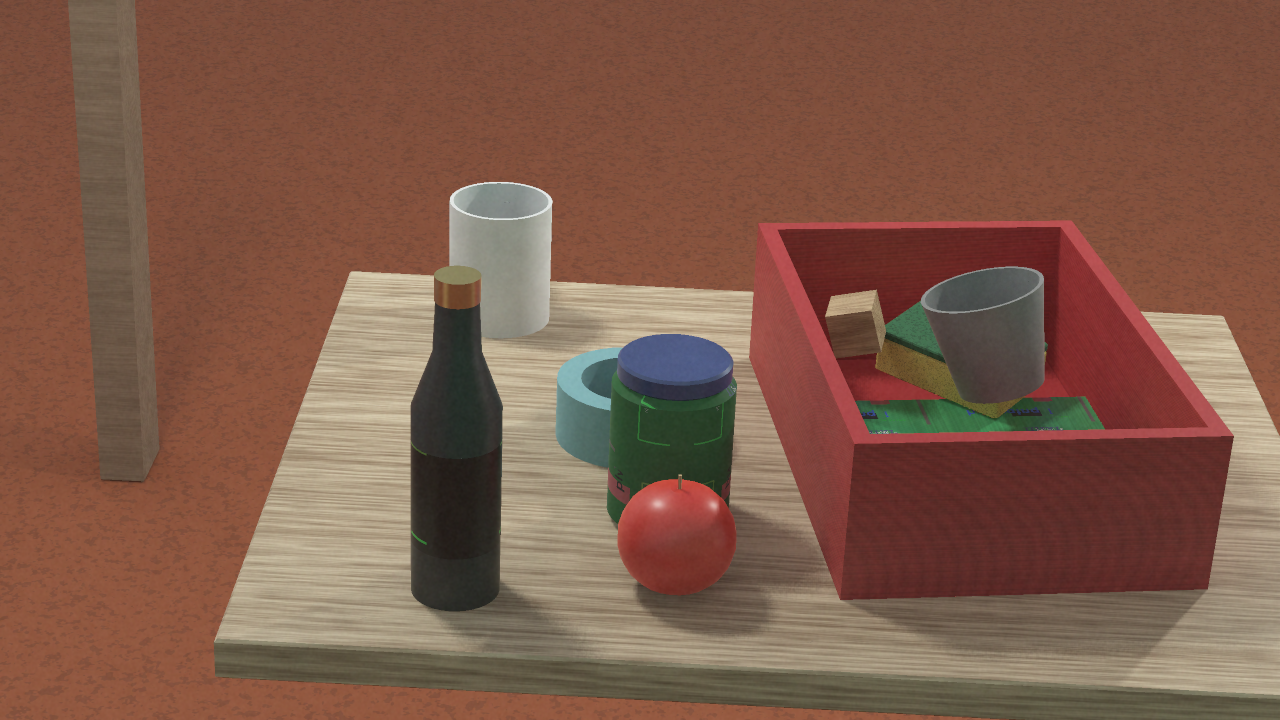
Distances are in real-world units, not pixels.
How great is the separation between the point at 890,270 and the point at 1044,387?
15.7cm

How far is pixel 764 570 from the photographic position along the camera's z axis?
5.270 ft

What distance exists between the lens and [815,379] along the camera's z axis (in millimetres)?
1646

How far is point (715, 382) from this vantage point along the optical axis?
5.219ft

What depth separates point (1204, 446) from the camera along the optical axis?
5.108ft

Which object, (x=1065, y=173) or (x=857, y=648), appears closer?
(x=857, y=648)

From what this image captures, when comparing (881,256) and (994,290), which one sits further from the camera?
(881,256)

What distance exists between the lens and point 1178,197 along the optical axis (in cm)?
427.8

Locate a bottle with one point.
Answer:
(456,457)

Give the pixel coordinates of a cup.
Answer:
[992,336]

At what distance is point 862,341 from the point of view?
5.688 feet

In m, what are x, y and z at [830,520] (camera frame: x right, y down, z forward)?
(0.132, 0.111, 1.602)

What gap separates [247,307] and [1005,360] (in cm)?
221.4

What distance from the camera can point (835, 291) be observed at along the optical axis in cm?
188.3

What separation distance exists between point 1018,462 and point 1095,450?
2.07 inches

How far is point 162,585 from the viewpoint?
2913mm

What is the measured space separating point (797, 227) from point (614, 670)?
49.3cm

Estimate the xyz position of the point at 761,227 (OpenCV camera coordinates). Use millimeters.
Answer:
(97, -106, 1854)

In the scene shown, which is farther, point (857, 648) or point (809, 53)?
point (809, 53)
